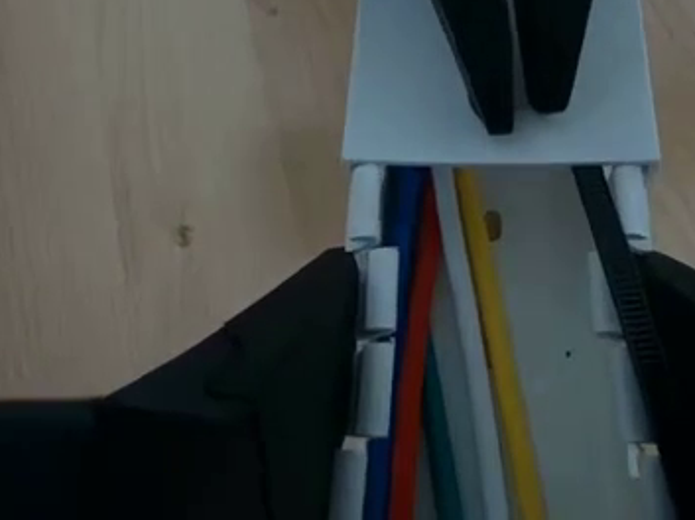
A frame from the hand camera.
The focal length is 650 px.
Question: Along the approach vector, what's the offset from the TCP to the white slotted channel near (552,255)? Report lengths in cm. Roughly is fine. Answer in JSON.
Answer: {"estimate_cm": 3}

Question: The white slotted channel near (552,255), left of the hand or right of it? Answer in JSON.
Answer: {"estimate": "right"}

